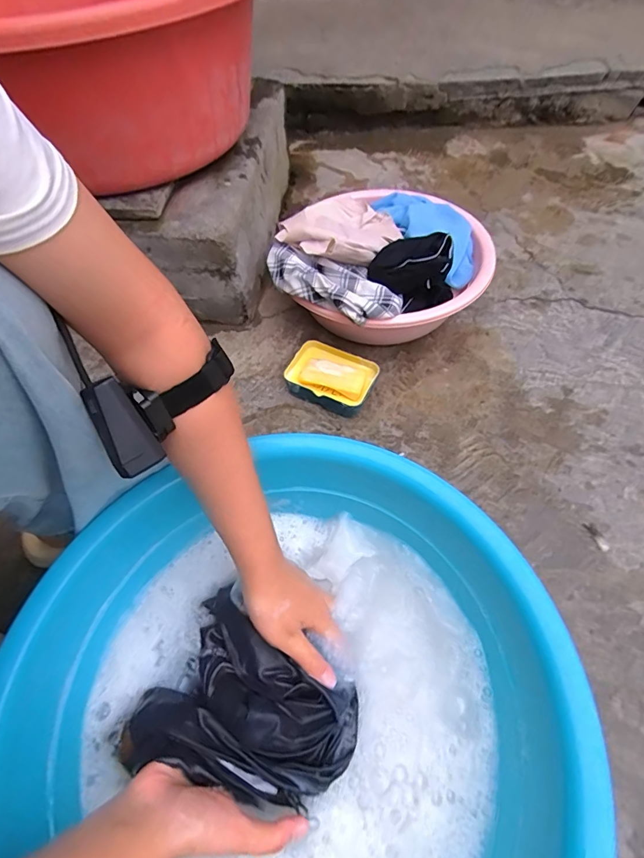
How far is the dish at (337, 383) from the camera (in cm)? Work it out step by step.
Opposite edges: (290, 361), (369, 394)
Actual size: about 13.6 cm
Apparent size = sqrt((369 - 290)^2 + (394 - 361)^2) = 86 px
Focal length: about 440 px
Depth = focal length * actual size / apparent size = 440 * 13.6 / 86 = 69.6 cm
